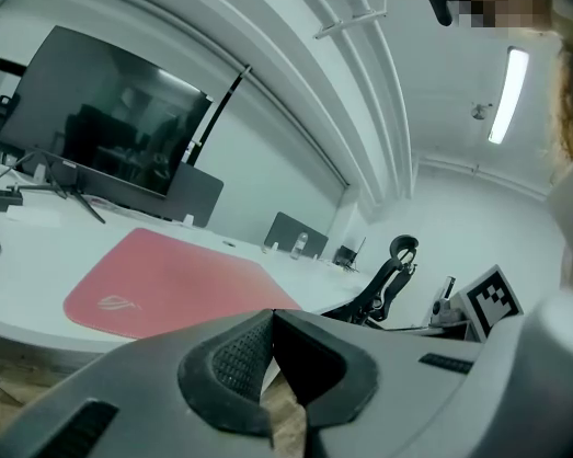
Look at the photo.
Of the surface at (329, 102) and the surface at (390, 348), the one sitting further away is the surface at (329, 102).
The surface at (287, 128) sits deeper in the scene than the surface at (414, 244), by 377 mm.
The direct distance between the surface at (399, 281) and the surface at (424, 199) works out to 1528 mm.
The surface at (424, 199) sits 2351 mm from the camera.
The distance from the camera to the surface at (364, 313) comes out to 880 mm.
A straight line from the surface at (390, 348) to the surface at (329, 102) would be 1554 mm long.
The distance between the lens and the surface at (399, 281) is 1840 mm.
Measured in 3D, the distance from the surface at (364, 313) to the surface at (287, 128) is 1420 mm.
